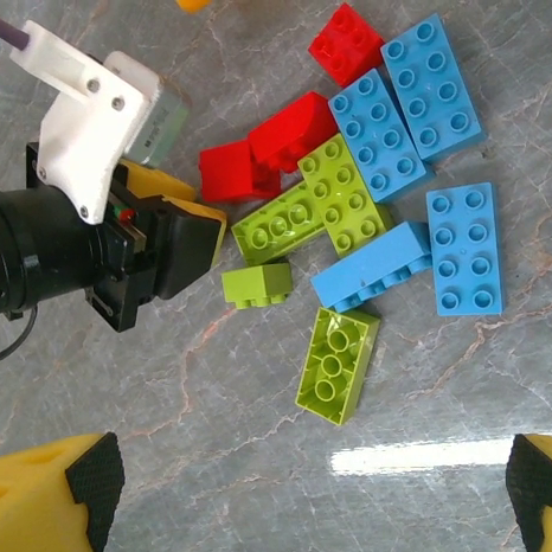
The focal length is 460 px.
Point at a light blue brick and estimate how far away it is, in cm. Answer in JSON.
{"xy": [463, 224], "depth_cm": 22.6}
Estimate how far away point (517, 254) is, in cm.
23.4
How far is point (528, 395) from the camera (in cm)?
23.7
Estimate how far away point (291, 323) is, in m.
0.30
